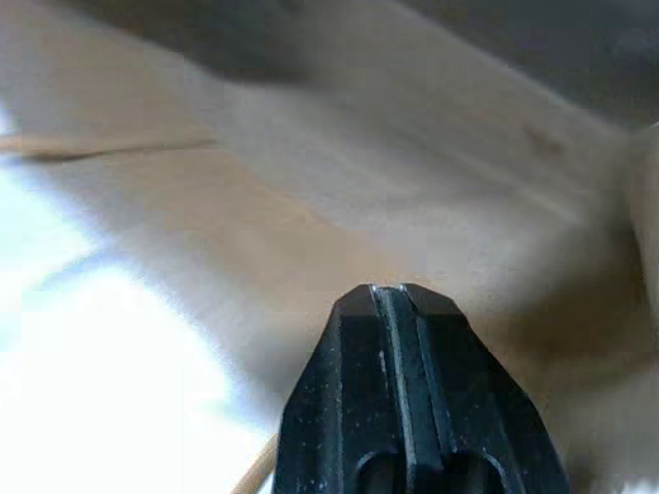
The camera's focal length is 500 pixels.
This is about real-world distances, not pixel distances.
Q1. Distance from pixel (x=317, y=428) to pixel (x=487, y=424)?
A1. approx. 2.1 centimetres

Q2. How far is pixel (x=317, y=428) from me, looking through this camera?
A2. approx. 6.1 centimetres

Q3. How much distance lies between pixel (x=442, y=413) and pixel (x=383, y=409), point to point?
A3. approx. 0.8 centimetres

Q4. How far does pixel (x=487, y=424) lie from the point of view of this shot?
A4. approx. 6.1 centimetres

